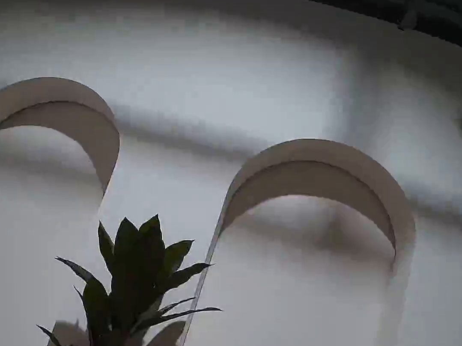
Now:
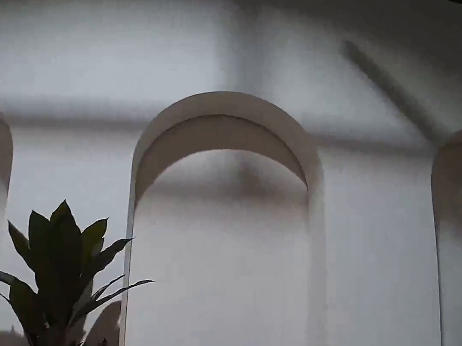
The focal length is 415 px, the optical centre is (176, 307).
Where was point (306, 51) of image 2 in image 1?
[421, 117]
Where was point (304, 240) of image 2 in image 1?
[381, 302]
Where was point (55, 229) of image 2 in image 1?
[142, 240]
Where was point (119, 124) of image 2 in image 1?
[222, 152]
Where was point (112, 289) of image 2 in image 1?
[179, 309]
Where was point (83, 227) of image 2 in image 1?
[168, 244]
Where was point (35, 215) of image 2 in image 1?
[126, 223]
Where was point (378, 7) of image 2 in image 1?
out of view
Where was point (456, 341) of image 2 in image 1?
out of view
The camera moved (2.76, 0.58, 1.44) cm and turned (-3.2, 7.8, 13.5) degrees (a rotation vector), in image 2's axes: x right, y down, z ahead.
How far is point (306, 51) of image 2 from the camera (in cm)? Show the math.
Same point in image 1: (421, 117)
Lens distortion: too large to triangulate
Estimated depth ≈ 178.0 cm
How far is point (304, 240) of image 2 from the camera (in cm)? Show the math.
Same point in image 1: (381, 302)
Lens distortion: too large to triangulate
Estimated depth ≈ 185.0 cm
